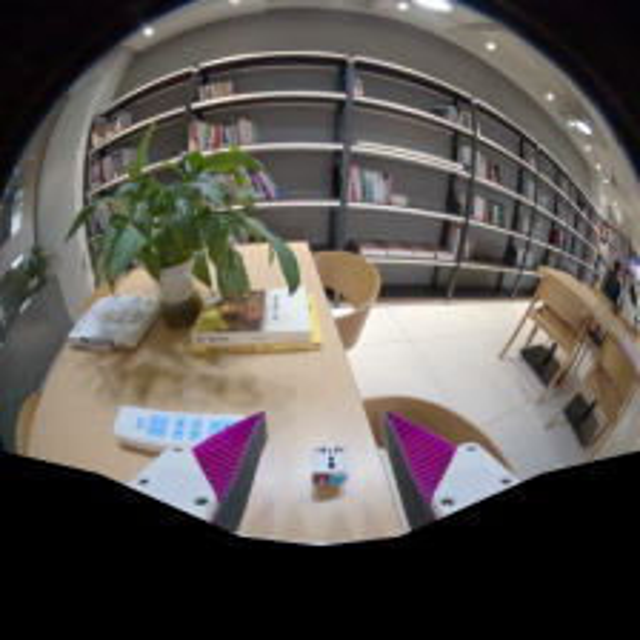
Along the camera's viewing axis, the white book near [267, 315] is 43 centimetres out.
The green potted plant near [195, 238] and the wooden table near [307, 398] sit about 25 centimetres from each other.
